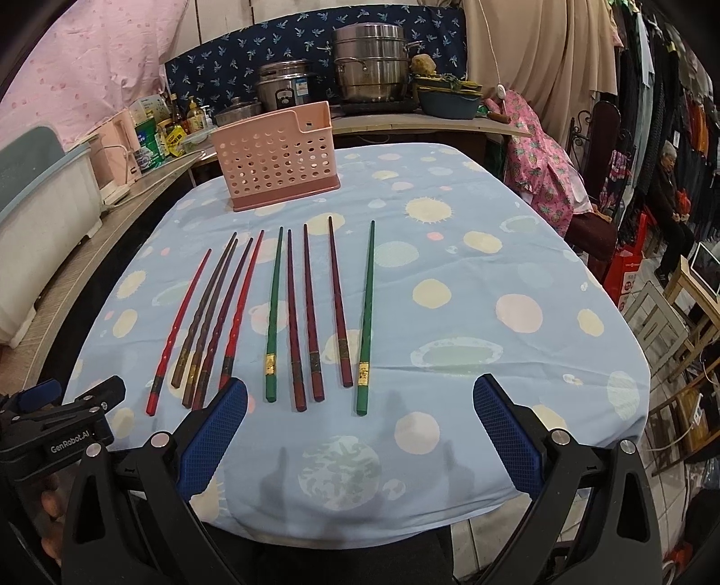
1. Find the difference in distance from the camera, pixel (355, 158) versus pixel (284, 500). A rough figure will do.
40 centimeters.
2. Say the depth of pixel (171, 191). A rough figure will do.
57 centimeters.
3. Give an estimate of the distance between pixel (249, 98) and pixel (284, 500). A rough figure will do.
149 centimeters.
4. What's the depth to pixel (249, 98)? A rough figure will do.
100 centimeters.
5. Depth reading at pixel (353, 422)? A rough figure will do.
18 centimeters.
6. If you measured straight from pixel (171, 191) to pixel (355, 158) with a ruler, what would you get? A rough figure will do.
49 centimeters.
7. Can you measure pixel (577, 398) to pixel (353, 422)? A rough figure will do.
17 centimeters.
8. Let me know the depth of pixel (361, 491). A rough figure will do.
14 centimeters.
